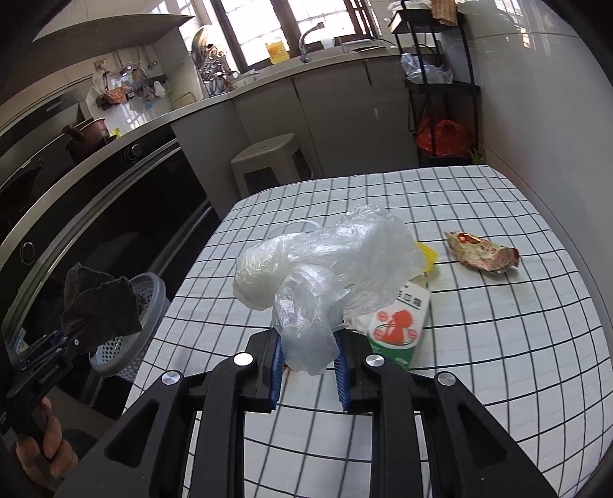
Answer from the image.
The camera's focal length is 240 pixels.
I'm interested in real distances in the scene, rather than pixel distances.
What is the direct line distance between the spot at (267, 131) and the spot at (286, 403)?

It's about 125.3 cm.

dist the spot at (276, 159) to the spot at (253, 290)?

About 89.6 cm apart.

Need to know if the spot at (493, 229) is further from the camera than the spot at (364, 358). True or false?

True

How far away from the viewer does the spot at (276, 159) sit?

Close to 89.9 cm.

